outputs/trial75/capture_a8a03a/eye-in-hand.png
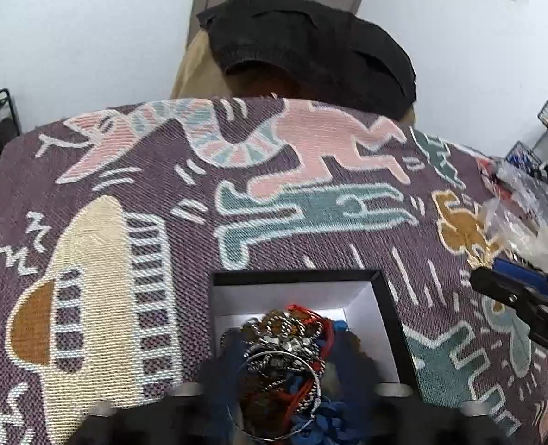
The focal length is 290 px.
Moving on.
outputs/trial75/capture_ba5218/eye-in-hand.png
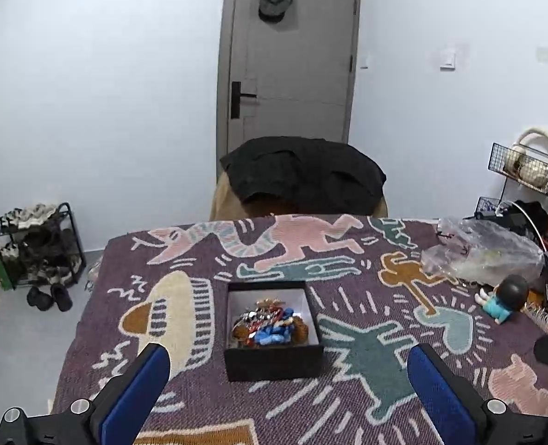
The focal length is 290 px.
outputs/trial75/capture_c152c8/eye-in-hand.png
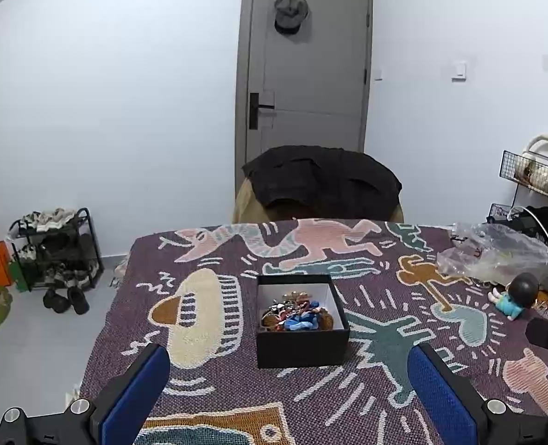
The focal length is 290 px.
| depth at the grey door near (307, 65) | 1618 millimeters. |
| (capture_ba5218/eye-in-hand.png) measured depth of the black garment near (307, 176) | 812 millimeters. |
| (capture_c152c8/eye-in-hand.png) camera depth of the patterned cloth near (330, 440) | 210 millimeters. |
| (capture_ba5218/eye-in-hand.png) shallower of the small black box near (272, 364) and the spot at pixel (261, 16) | The small black box near (272, 364). |
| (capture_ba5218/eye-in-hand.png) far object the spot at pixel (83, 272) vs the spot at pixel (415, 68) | The spot at pixel (83, 272). |
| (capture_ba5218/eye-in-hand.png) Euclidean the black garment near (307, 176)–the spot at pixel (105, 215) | 1466 millimeters. |
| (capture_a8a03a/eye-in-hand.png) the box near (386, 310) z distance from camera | 153 millimeters. |
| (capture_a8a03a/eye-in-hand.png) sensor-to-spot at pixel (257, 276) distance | 152 millimeters. |
